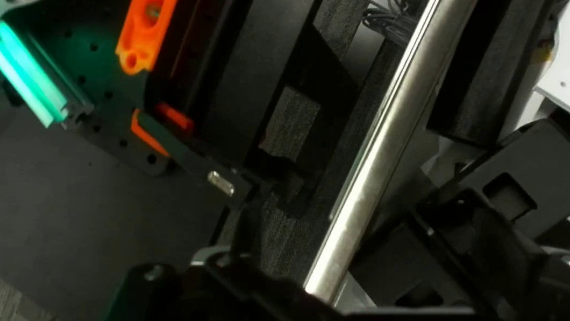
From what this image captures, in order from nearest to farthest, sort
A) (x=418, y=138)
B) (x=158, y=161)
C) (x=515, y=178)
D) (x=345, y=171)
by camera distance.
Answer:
1. (x=515, y=178)
2. (x=418, y=138)
3. (x=158, y=161)
4. (x=345, y=171)

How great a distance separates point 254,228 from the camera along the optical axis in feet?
0.45

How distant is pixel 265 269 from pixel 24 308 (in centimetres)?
85.4

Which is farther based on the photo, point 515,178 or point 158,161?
point 158,161

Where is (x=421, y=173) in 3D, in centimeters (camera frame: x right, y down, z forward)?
(9.0, 0.9, 25.7)

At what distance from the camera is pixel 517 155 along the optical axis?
19.9 centimetres

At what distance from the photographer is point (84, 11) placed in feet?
0.93

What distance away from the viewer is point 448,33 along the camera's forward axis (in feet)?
0.61

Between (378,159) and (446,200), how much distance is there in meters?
0.06

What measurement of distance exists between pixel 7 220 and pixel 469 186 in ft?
1.16

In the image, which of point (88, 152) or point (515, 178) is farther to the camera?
point (88, 152)

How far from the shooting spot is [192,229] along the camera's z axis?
0.28m

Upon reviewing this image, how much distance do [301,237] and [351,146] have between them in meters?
0.27

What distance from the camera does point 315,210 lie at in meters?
1.00

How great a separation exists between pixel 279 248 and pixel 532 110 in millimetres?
863

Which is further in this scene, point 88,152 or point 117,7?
point 88,152

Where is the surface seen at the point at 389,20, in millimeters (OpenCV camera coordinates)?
(169, -225, 638)

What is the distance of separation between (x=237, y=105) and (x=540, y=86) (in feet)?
0.58

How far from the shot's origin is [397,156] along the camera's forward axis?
0.19m

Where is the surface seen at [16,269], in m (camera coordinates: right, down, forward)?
(-0.223, 0.090, 0.331)

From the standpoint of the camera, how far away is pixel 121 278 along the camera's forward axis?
0.984 feet

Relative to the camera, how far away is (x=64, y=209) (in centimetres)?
31.4

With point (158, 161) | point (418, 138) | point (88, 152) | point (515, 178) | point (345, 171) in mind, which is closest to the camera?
point (515, 178)
